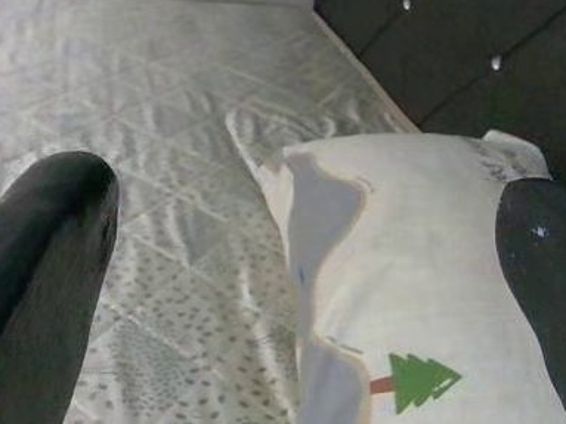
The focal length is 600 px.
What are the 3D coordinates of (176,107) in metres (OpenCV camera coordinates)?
(-0.162, -0.160, 0.907)

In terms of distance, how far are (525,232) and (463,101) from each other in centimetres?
81.9

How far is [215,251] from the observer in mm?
671

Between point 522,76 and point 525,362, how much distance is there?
45.7cm

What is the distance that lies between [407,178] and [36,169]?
1.736 ft

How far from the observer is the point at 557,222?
8.8 centimetres

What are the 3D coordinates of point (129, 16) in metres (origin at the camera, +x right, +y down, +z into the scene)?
(-0.302, -0.384, 1.149)

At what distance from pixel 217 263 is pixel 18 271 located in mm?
592

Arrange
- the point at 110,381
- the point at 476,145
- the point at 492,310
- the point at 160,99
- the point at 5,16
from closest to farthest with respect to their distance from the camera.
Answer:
the point at 492,310
the point at 110,381
the point at 476,145
the point at 160,99
the point at 5,16

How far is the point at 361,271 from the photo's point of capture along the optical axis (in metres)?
0.490

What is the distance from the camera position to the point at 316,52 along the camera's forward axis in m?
1.162

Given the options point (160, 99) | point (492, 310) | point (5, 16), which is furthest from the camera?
point (5, 16)

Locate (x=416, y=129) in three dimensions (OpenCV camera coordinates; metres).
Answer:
(0.217, -0.135, 0.974)

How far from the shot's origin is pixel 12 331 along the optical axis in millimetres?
65

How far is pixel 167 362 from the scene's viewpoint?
544 millimetres

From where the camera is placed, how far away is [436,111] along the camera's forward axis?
3.038ft

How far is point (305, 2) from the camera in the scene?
136.7 cm

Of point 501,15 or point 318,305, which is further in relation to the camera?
point 501,15

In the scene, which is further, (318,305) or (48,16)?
(48,16)

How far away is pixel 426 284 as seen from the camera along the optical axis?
465 mm

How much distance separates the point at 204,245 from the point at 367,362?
0.293 metres

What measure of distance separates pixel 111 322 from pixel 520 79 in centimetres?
56.7

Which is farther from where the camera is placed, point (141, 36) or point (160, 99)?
point (141, 36)
